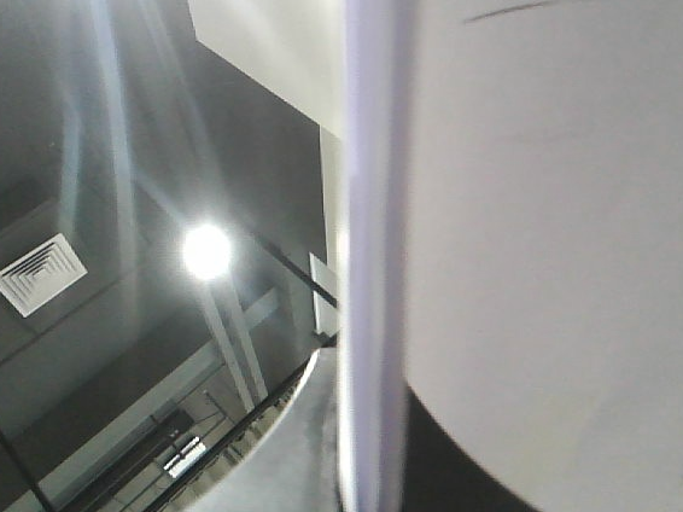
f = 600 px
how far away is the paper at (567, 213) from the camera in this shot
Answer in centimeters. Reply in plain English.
The paper at (567, 213) lies at roughly 33.7 centimeters from the camera.

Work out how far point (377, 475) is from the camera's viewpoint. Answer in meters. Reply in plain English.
From the lens, point (377, 475) is about 0.085 meters away.

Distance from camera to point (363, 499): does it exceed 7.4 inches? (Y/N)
N

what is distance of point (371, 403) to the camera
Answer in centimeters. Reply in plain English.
Point (371, 403) has a depth from the camera of 9.6 centimeters.

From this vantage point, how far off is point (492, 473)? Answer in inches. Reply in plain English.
In this image, the depth of point (492, 473) is roughly 9.0 inches.

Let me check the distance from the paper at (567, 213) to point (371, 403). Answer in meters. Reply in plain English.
The actual distance between the paper at (567, 213) and point (371, 403) is close to 0.275 meters.

